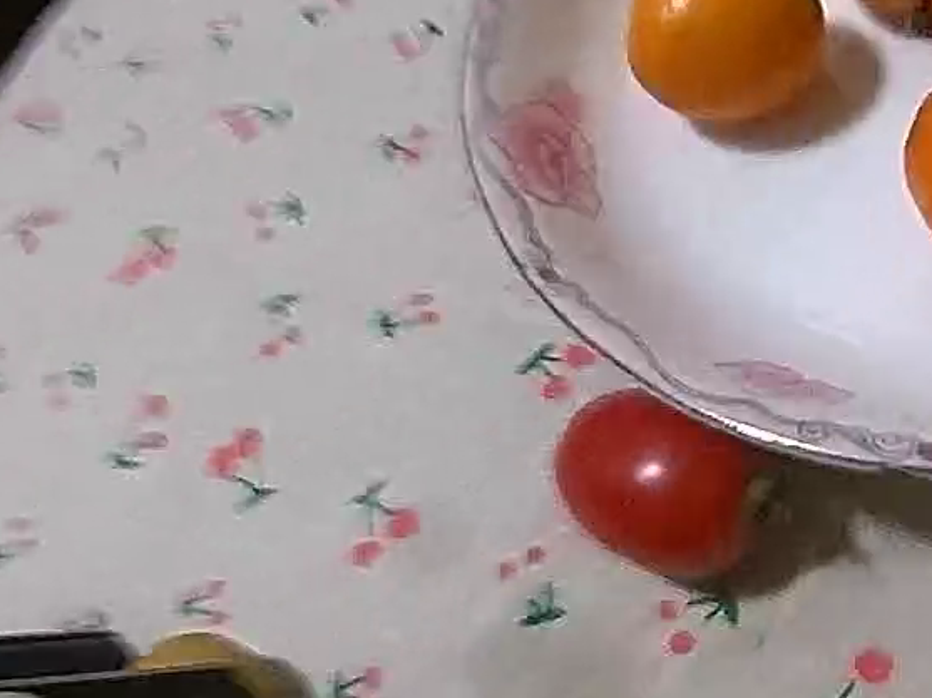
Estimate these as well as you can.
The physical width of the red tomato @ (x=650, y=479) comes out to 23 mm.
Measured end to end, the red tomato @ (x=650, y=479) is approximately 32 mm.
